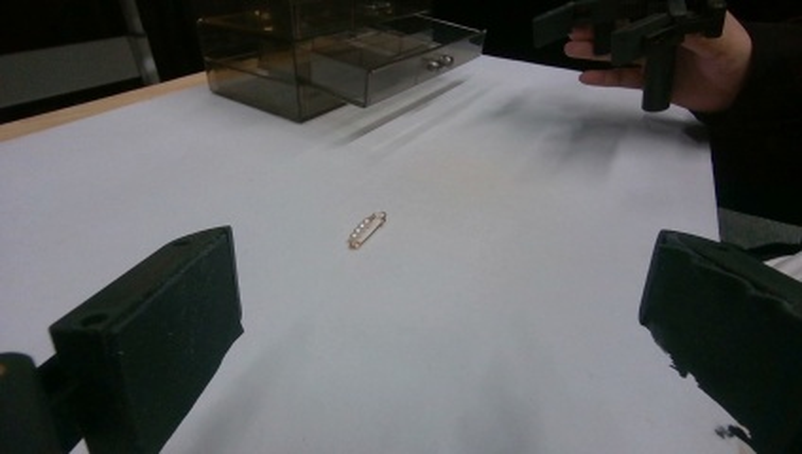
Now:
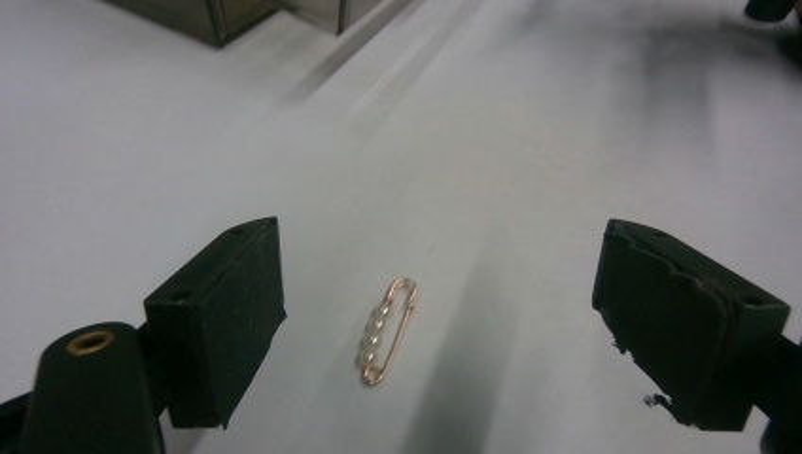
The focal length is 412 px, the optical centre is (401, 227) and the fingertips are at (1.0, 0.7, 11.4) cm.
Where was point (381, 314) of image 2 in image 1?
[364, 223]
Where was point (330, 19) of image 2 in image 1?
[360, 98]
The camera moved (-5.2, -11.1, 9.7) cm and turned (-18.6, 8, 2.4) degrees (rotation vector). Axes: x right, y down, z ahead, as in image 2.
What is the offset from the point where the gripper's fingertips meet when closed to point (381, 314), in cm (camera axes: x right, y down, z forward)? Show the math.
Match in image 1: (364, 223)
Lens distortion: small
Corrected for the turn = (364, 223) rotated by (18.6, -8, -2.4) degrees = (297, 85)
Shift in y = 85 - 314 = -229 px
Pixels from centre = 85 - 227 = -142 px
Depth = (focal length * move down - pixels from centre * move ahead) / shift = (412 * (-11.1) - (-142) * 9.7) / (-229) = (-4573.2 - (-1377.4)) / (-229) = -3195.8 / (-229) = 14.0 cm
Right of the camera = (x - centre x) * depth / focal length = (381 - 401) * 14.0 / 412 = -0.7 cm
Down from the camera = (y - centre y) * depth / focal length = (314 - 227) * 14.0 / 412 = 3.0 cm
From the fingertips = (right, down, depth) - fingertips = (-0.7, 3.0, 14.0) - (1.0, 0.7, 11.4) = (-1.7, 2.3, 2.6) cm
Between the fingers? no
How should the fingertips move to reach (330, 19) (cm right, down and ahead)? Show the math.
Match in image 1: (360, 98)
Lens distortion: small
Corrected for the turn = (360, 98) rotated by (18.6, -8, -2.4) degrees = (277, -75)
Shift in y = -75 - 19 = -94 px
Pixels from centre = -75 - 227 = -302 px
Depth = (focal length * move down - pixels from centre * move ahead) / shift = (412 * (-11.1) - (-302) * 9.7) / (-94) = (-4573.2 - (-2929.4)) / (-94) = -1643.8 / (-94) = 17.5 cm
Right of the camera = (x - centre x) * depth / focal length = (330 - 401) * 17.5 / 412 = -3.0 cm
Down from the camera = (y - centre y) * depth / focal length = (19 - 227) * 17.5 / 412 = -8.8 cm
From the fingertips = (right, down, depth) - fingertips = (-3.0, -8.8, 17.5) - (1.0, 0.7, 11.4) = (-4.0, -9.5, 6.1) cm
Between the fingers? no
